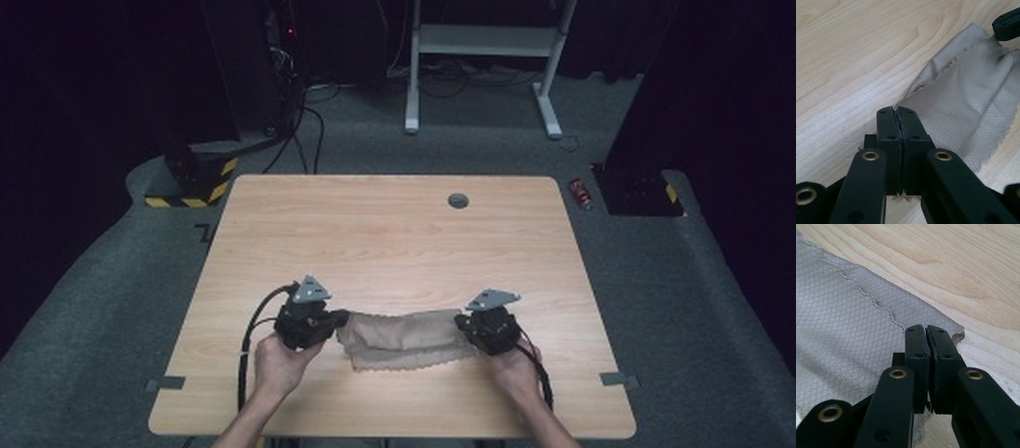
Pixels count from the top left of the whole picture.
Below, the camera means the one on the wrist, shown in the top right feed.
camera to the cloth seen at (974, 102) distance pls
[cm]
21.8 cm
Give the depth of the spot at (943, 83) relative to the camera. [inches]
8.3 in
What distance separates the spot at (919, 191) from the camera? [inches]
3.3 in
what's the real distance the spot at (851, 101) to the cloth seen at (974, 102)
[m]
0.124 m
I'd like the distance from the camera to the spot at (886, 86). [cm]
21.1 cm
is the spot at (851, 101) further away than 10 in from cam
no
